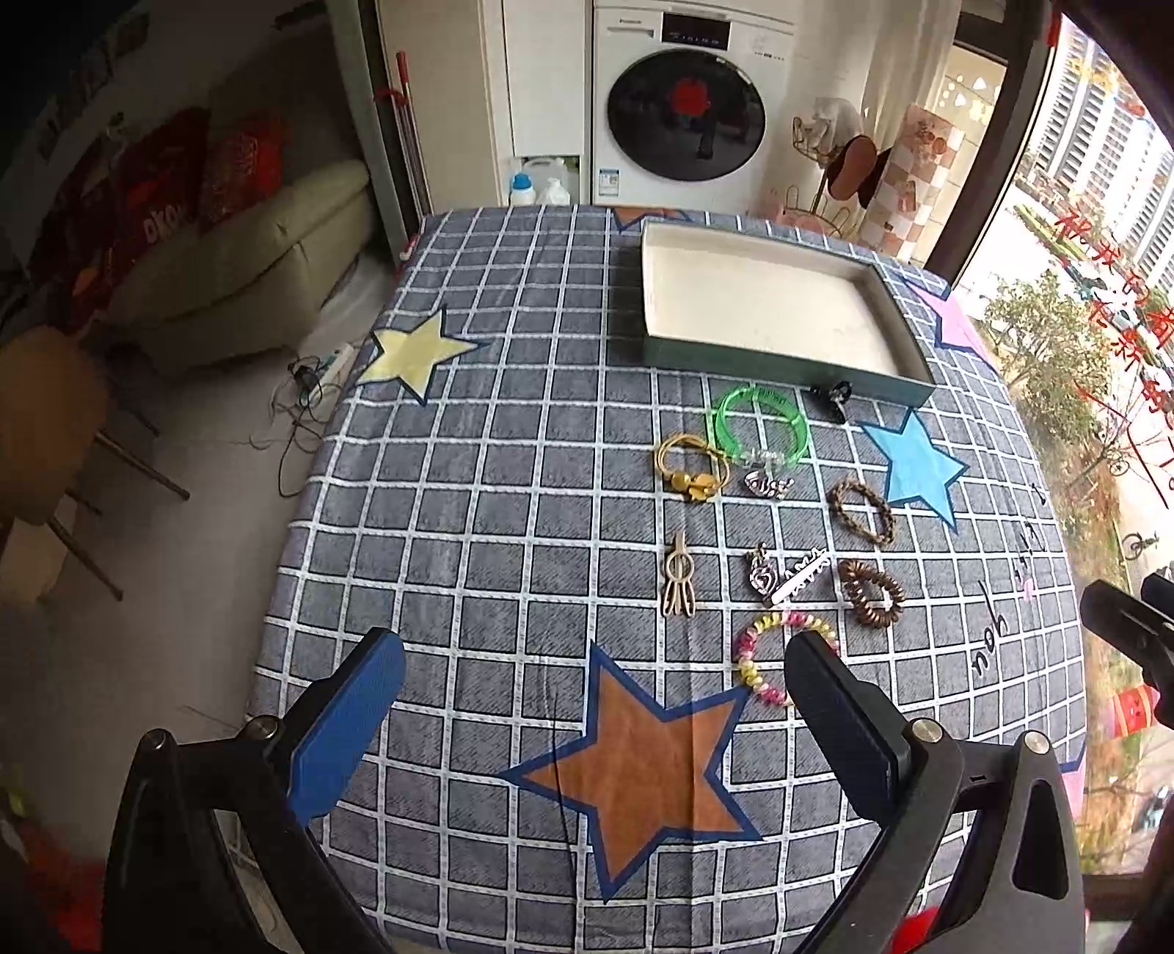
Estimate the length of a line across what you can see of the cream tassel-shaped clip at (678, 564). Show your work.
Physical size ≈ 5.4 cm
Edge pixels: (678, 530), (678, 614)
Apparent size = 614 - 530 = 84 px
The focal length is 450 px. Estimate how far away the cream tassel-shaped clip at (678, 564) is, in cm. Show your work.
Distance = focal length * physical size / apparent size = 450 * 5.4 / 84 = 28.9 cm
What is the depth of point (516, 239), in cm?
46.5
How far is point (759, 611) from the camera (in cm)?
27.2
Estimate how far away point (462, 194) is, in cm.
101.4
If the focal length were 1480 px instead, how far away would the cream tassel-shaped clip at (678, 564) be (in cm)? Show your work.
Distance = focal length * physical size / apparent size = 1480 * 5.4 / 84 = 95.1 cm
